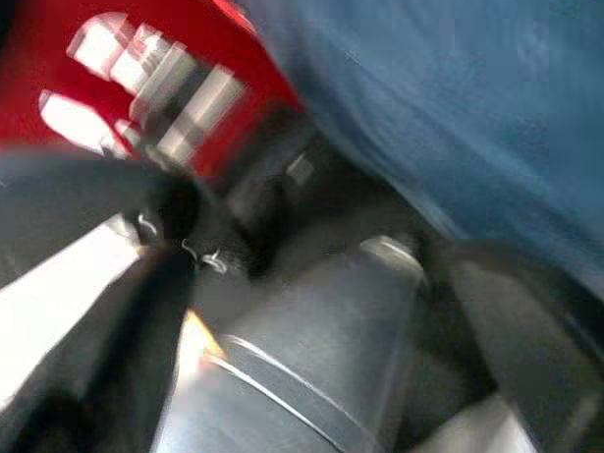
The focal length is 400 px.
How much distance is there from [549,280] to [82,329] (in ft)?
0.26

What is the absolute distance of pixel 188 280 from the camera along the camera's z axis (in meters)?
0.08

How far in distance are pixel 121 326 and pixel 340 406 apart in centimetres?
7.6

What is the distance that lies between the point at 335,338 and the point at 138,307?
8.6 cm

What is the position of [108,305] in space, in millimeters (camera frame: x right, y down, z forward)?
(-34, 14, 69)

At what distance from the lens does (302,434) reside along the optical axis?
0.375ft

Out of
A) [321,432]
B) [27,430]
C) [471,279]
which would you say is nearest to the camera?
[27,430]

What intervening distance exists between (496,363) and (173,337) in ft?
0.22

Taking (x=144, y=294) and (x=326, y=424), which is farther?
(x=326, y=424)

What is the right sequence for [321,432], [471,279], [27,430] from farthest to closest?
[321,432], [471,279], [27,430]

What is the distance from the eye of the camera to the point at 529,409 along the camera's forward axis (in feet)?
0.25

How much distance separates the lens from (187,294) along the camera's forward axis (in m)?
0.09

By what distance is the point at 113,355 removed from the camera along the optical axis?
68 millimetres

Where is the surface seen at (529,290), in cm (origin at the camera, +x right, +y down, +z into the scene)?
(3.9, 1.1, 6.8)

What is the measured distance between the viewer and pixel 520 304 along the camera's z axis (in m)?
0.07

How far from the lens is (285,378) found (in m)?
0.13

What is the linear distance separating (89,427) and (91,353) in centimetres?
1.3

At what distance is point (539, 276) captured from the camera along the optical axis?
0.227ft

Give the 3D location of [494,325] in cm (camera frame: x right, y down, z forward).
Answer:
(3.8, 1.9, 7.8)

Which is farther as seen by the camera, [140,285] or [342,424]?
[342,424]

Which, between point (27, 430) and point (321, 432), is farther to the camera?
point (321, 432)

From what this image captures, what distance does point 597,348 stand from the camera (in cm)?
6.2
